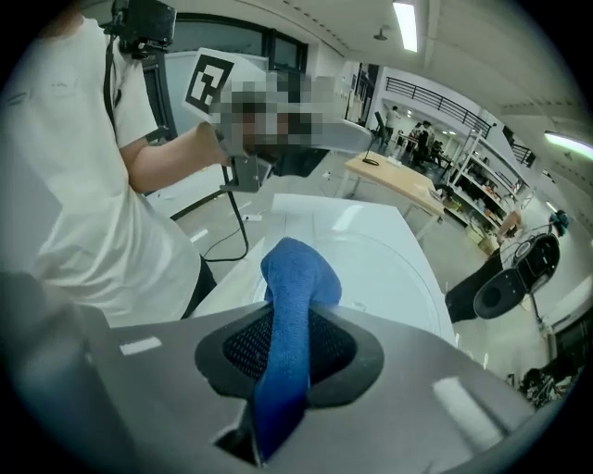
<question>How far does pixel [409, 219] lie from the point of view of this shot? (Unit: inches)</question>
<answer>roughly 72.6 in</answer>
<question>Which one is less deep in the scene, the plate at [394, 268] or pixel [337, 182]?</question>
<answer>the plate at [394, 268]</answer>
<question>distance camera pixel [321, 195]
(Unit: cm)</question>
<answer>roughly 198.8 cm</answer>
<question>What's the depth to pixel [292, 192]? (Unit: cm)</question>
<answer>roughly 198.3 cm</answer>
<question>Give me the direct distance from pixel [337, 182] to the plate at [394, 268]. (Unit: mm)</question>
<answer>roughly 2359 mm</answer>
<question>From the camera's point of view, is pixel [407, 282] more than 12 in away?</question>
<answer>no</answer>
